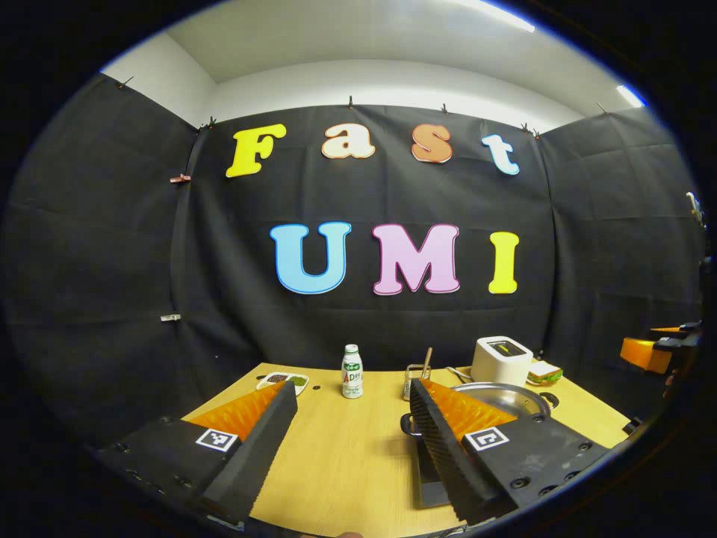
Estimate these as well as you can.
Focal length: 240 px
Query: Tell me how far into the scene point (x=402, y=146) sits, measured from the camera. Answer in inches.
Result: Around 38.5 in.
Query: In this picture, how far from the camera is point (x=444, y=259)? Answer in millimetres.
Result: That's 932 mm.
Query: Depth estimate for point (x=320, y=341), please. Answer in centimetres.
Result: That's 93.5 cm.
